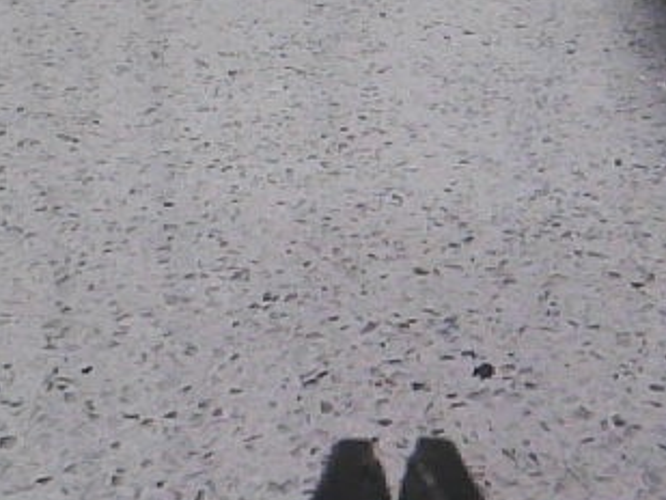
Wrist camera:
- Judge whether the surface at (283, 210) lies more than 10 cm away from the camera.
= yes
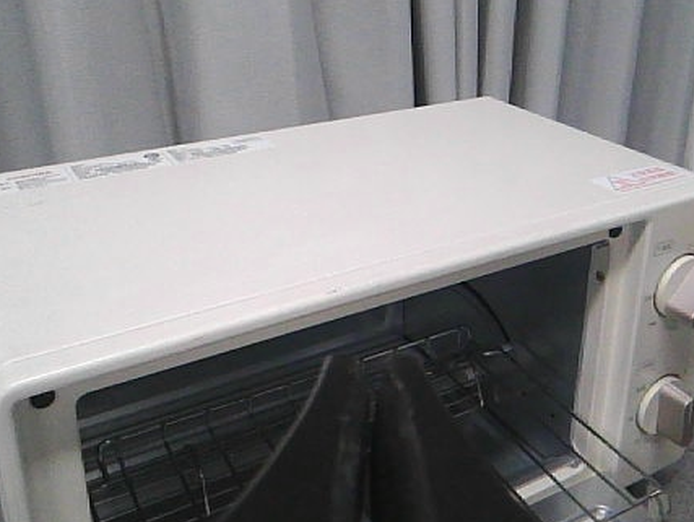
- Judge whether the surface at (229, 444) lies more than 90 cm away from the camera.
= no
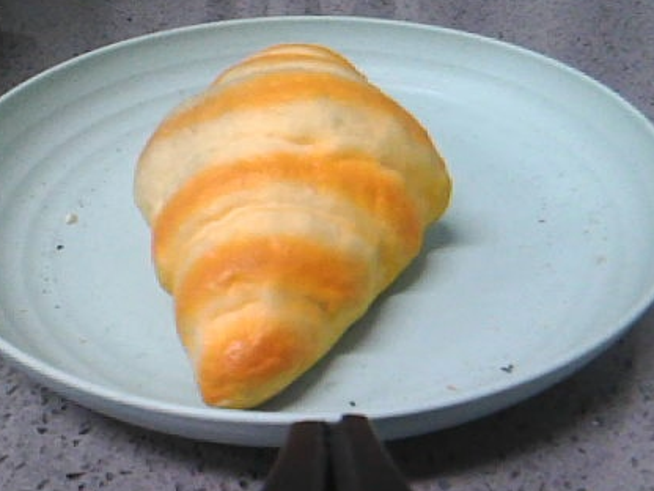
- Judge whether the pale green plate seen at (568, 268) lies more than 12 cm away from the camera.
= yes
